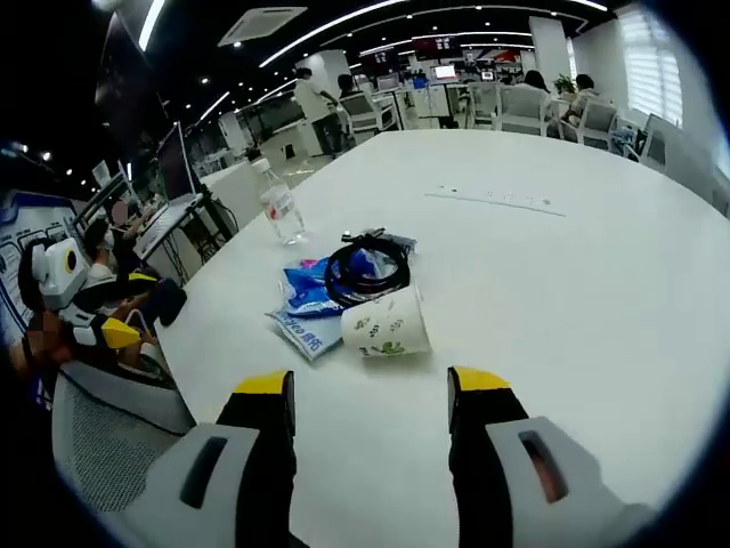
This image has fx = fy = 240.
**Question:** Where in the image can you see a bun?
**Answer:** not in frame

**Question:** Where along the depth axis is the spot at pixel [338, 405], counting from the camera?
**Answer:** 21.5 centimetres

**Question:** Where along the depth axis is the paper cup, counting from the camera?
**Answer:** 21.1 centimetres

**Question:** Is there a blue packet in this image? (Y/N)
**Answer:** Y

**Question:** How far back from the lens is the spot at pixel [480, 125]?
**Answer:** 227.2 centimetres

